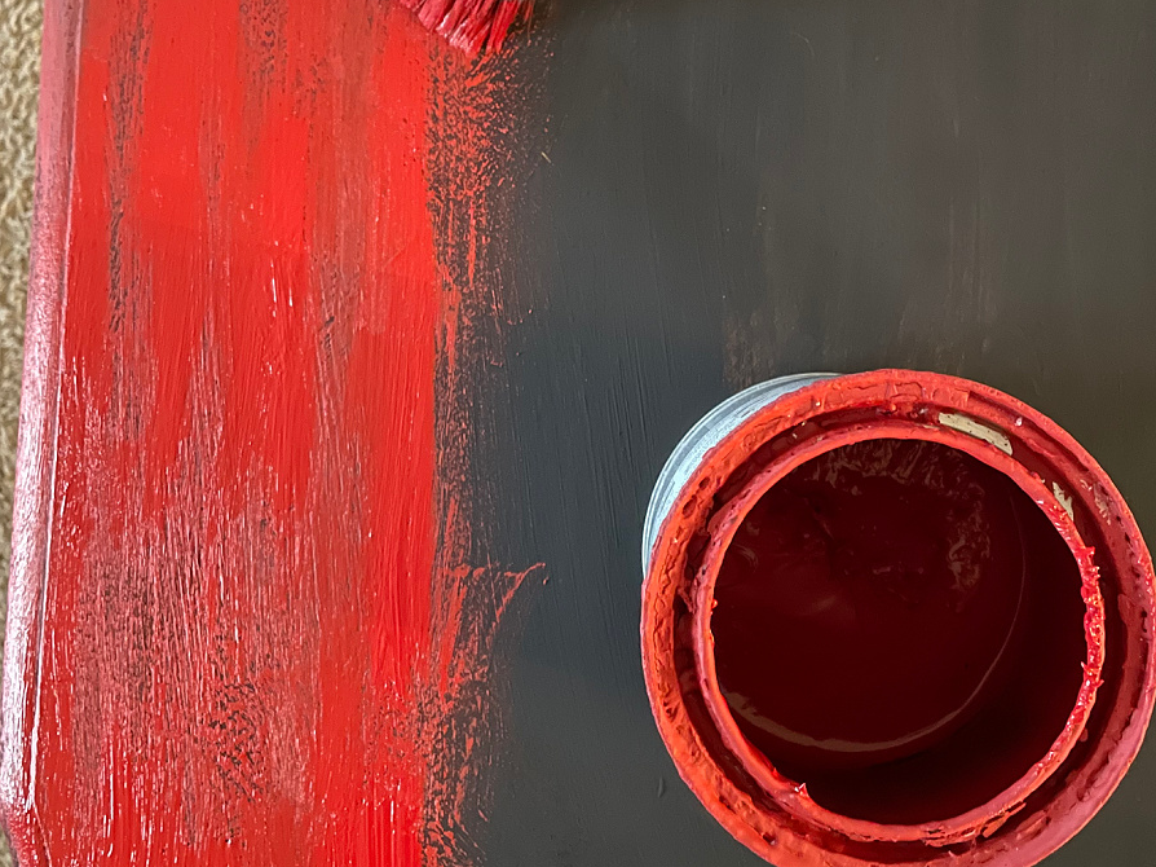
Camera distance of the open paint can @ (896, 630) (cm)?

35.2 centimetres

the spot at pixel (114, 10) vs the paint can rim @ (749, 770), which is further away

the spot at pixel (114, 10)

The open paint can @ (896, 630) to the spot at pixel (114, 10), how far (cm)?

22.9 centimetres

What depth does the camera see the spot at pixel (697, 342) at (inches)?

15.5 inches

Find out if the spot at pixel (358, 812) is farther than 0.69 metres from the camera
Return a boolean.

false

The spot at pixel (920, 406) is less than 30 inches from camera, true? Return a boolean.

true

